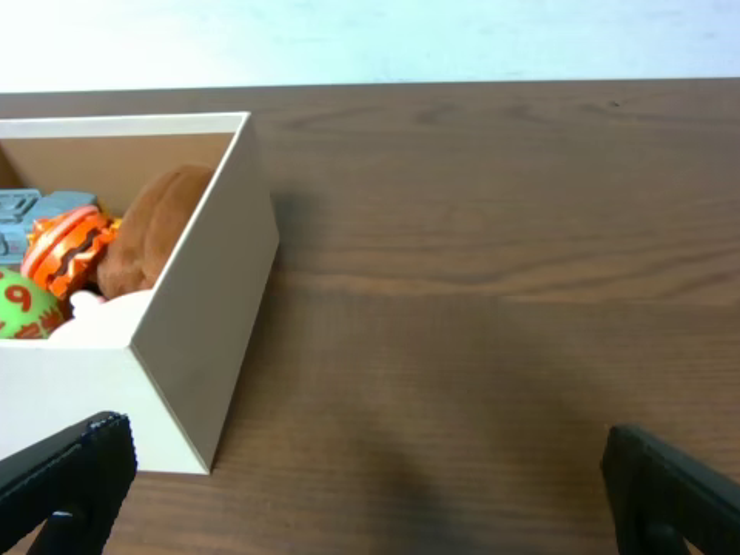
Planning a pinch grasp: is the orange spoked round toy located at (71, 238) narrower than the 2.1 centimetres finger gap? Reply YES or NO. NO.
